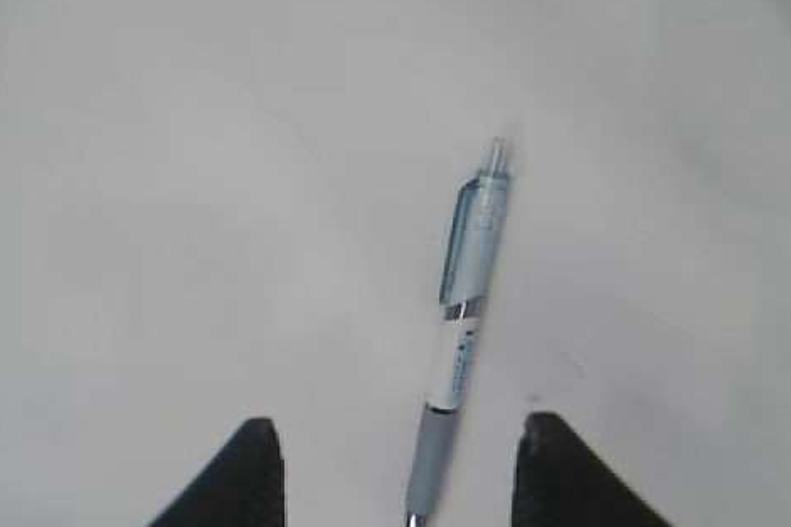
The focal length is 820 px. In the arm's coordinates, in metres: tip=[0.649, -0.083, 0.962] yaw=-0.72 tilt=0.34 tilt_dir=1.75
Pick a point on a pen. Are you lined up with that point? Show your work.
Pen: pixel (483, 197)
Where the gripper would land: (516, 233)
Error right in the picture: about -0.011 m
Error up in the picture: about 0.013 m
Picture right, in the arm's axes = (cos(yaw), sin(yaw)) = (cos(-0.72), sin(-0.72)) = (0.752, -0.659)
Picture up, in the arm's axes = (-sin(yaw), cos(yaw)) = (0.659, 0.752)
Move = error right * picture right + error up * picture up = -0.011 * (0.752, -0.659) + 0.013 * (0.659, 0.752) = (0.000, 0.017) m
Target = tip + move = (0.649, -0.083) + (0.000, 0.017) = (0.649, -0.066) m
Length of the move = sqrt(0.000^2 + 0.017^2) = 0.017 m
Lined up (within 0.02 m)? 0.017 < 0.02, so yes
